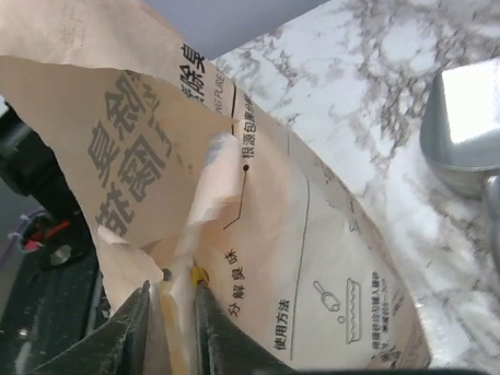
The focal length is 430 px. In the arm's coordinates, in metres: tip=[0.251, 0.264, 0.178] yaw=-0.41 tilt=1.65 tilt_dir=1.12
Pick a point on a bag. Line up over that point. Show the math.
Bag: pixel (298, 226)
Spot straight below the gripper: (173, 296)
Error right in the image ≈ 0.046 m
Error up in the image ≈ 0.023 m
Image right, in the arm's axes = (cos(yaw), sin(yaw)) = (cos(-0.41), sin(-0.41)) = (0.917, -0.399)
Image up, in the arm's axes = (-sin(yaw), cos(yaw)) = (0.399, 0.917)
Move = error right · image right + error up · image up = 0.046 · (0.917, -0.399) + 0.023 · (0.399, 0.917) = (0.051, 0.003) m
Goal = tip + move = (0.251, 0.264) + (0.051, 0.003) = (0.302, 0.267) m
Distance to move = √(0.051² + 0.003²) = 0.051 m
Lined up already (within 0.02 m)? 0.051 ≥ 0.02, so no
